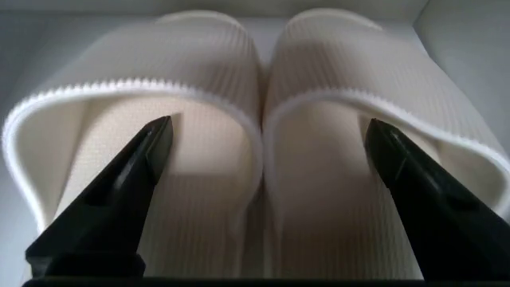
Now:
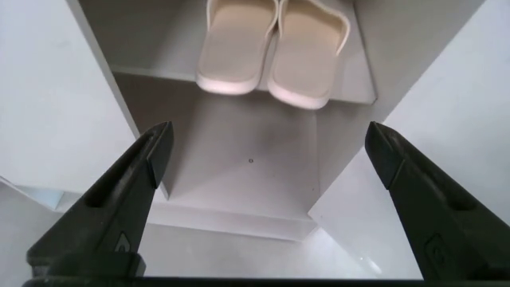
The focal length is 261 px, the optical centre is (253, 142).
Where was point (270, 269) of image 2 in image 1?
out of view
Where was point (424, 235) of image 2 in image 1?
on the gripper
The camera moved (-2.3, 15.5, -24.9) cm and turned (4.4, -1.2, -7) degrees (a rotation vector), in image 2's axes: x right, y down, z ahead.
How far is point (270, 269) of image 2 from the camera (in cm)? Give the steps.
In image 1: out of view, so can't triangulate
Depth ≈ 51.3 cm
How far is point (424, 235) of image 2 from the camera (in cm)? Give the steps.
In image 1: it moves with the camera, so can't triangulate
Depth ≈ 8.6 cm
